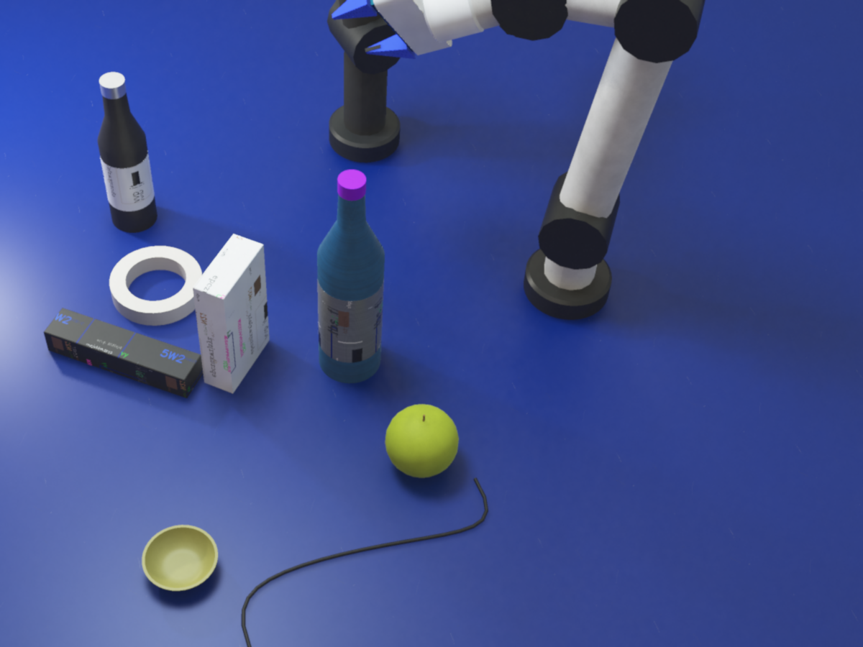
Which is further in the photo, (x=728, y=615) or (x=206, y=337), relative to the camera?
(x=206, y=337)

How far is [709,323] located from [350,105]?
0.57m

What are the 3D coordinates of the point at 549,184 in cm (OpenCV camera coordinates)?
(16.7, -19.6, 181.8)

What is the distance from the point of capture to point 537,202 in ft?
5.88

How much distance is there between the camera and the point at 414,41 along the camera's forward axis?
1.48 metres

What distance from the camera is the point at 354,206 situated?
1.38m

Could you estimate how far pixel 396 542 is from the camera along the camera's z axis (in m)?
1.42

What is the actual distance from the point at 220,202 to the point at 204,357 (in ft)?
1.04

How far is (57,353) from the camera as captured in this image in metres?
1.57

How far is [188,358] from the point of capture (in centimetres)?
153.3

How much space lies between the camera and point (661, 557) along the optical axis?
1.43 m

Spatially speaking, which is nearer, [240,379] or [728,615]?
[728,615]

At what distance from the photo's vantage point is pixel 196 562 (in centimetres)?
139.1

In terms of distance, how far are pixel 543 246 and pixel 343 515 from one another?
16.16 inches

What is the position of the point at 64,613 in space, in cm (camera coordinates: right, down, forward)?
(-38.3, 30.3, 134.8)

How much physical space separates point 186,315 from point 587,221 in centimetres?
51.3

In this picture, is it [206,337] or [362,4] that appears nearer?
[362,4]
